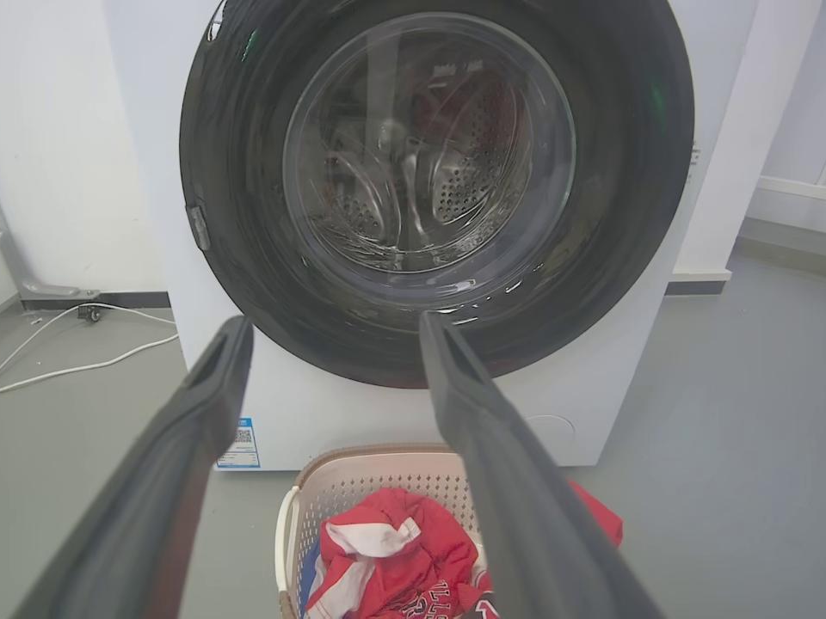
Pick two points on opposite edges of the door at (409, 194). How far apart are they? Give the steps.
Actual size ~ 48.7 cm
Endpoints: (184, 194), (678, 194)
Size in pixels = 678 - 184 = 494 px
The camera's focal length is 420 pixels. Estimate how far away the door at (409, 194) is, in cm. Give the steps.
Depth = focal length * actual size / size in pixels = 420 * 48.7 / 494 = 41.4 cm
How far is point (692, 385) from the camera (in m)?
0.853
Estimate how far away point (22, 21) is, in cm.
85.8
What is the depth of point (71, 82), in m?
0.917
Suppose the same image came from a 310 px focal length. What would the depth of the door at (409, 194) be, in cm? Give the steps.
Depth = focal length * actual size / size in pixels = 310 * 48.7 / 494 = 30.6 cm
